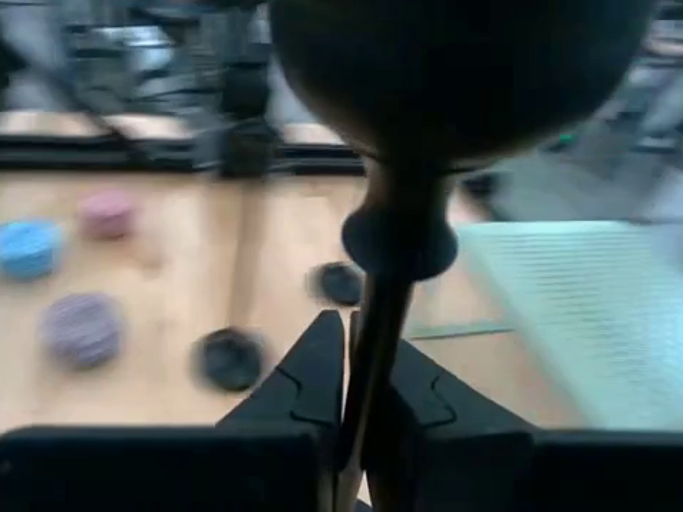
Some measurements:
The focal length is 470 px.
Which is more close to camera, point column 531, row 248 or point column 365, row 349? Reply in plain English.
Between point column 365, row 349 and point column 531, row 248, the nearer to the camera turns out to be point column 365, row 349.

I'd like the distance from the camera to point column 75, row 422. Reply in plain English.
The estimated depth of point column 75, row 422 from the camera is 0.350m.

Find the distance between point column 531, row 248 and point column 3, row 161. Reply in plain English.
The distance separating point column 531, row 248 and point column 3, row 161 is roughly 0.669m.

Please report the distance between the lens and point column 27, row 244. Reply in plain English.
The camera is separated from point column 27, row 244 by 0.433m.

